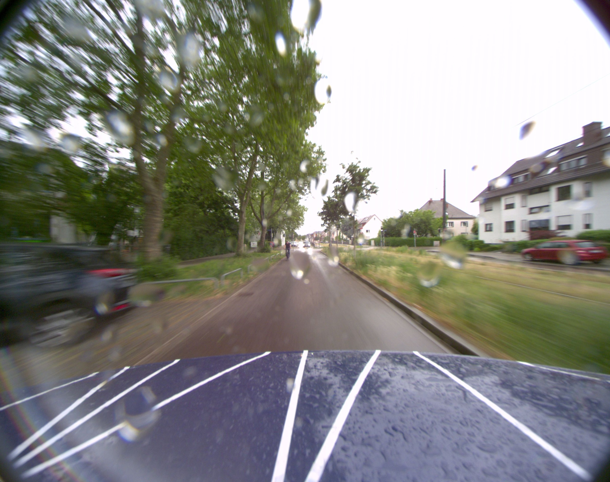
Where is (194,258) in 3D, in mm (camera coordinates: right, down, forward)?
(-9079, 1250, 17471)

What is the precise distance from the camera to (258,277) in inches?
402

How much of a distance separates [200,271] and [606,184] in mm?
31844

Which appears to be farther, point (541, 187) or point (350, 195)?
point (541, 187)

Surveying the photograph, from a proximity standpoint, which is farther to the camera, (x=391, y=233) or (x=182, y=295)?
(x=391, y=233)

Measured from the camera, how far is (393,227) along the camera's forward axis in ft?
156

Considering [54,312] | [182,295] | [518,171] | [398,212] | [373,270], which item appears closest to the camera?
[54,312]

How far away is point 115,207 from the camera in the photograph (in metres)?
10.2

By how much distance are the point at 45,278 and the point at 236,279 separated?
250 inches

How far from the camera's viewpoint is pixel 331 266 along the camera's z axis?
13767mm

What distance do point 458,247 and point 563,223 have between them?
930 cm

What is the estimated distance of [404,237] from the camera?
45.1 metres

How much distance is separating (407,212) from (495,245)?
2193 cm

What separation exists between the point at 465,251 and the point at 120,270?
3265 cm

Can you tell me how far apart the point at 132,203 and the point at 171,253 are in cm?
449

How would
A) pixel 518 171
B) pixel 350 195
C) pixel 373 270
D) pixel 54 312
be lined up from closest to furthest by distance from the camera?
pixel 54 312
pixel 373 270
pixel 350 195
pixel 518 171

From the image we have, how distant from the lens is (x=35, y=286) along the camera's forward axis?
2.98 m

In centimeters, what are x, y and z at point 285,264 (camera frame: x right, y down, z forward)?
(-153, 158, 1574)

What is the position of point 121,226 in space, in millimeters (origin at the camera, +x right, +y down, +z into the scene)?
(-9304, -855, 10777)

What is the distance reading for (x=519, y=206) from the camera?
79.3ft

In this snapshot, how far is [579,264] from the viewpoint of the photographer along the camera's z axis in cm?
1357

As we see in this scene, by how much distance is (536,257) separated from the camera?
1480cm
